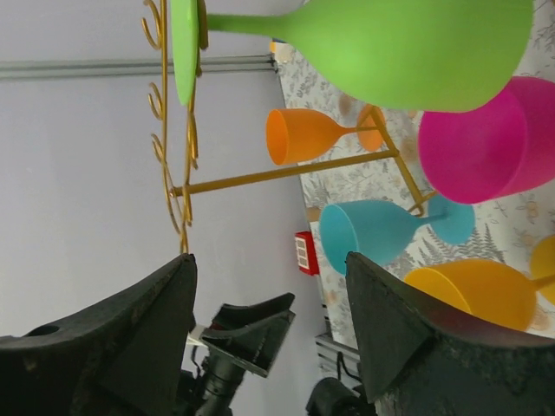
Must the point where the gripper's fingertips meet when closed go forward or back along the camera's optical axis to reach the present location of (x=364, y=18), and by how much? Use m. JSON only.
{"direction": "forward", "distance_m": 0.031}

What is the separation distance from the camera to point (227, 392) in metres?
0.517

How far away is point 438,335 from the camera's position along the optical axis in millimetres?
68

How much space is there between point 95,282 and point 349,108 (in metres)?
0.638

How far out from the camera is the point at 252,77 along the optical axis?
99.1 centimetres

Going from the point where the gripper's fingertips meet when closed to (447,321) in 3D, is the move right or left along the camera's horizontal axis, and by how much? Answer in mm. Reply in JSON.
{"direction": "right", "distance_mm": 39}

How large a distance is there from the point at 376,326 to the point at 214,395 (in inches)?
19.08

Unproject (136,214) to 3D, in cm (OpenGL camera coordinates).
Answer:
(-32.2, -1.5, -85.1)

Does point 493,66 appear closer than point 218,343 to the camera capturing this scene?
Yes

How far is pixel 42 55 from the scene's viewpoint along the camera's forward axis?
783 millimetres

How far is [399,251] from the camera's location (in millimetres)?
420

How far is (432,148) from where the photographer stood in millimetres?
279

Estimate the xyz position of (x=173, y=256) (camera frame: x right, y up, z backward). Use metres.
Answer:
(-0.241, -0.112, -0.866)

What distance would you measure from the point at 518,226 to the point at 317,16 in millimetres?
334

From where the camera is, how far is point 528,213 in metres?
0.382

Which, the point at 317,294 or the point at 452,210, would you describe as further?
the point at 317,294

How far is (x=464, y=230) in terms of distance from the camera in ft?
1.503

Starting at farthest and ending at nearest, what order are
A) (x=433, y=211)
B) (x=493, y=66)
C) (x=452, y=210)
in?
(x=433, y=211)
(x=452, y=210)
(x=493, y=66)

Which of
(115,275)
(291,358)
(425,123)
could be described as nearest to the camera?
(425,123)

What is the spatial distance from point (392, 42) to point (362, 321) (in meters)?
0.136

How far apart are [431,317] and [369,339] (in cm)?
3.4

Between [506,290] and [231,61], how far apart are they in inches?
33.73

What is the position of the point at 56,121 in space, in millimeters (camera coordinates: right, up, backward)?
(-490, 192, -822)

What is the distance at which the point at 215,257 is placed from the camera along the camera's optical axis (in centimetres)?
89.5

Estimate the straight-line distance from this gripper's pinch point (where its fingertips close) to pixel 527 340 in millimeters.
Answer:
96

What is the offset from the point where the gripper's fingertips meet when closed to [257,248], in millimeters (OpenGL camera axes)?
(-48, -80, -782)

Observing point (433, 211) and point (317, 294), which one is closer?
point (433, 211)
